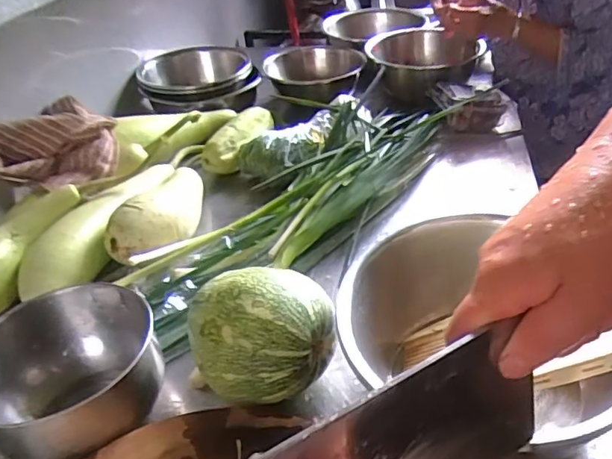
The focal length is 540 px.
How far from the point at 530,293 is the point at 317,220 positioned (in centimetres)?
50.4

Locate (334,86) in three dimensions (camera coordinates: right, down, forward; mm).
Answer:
(58, -282, 1059)

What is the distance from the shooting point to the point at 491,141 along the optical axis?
37.86 inches

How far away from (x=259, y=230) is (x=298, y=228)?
0.073 metres

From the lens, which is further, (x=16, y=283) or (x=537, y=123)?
(x=537, y=123)

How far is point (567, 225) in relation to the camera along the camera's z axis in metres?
0.228

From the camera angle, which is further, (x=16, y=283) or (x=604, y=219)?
(x=16, y=283)

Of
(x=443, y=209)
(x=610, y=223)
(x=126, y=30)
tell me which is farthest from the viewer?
(x=126, y=30)

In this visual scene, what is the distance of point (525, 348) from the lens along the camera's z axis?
243 mm

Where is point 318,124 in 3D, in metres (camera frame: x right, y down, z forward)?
(0.023, -0.181, 0.926)

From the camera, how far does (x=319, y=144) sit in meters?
0.896

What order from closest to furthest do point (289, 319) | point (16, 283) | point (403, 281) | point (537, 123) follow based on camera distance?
point (289, 319) → point (403, 281) → point (16, 283) → point (537, 123)

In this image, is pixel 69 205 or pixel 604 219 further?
pixel 69 205

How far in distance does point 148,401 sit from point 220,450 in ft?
0.354

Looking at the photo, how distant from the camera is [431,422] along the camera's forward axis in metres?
0.255

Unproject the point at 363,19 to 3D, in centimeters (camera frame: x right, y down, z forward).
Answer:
(15.7, -57.5, 144.7)

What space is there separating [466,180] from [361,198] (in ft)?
0.917

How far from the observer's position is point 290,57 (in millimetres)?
1178

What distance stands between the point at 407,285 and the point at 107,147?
507mm

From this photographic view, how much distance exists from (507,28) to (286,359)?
88.3 centimetres

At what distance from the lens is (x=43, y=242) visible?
689 mm

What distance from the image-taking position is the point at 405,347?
582mm

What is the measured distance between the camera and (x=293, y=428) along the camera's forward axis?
487 millimetres
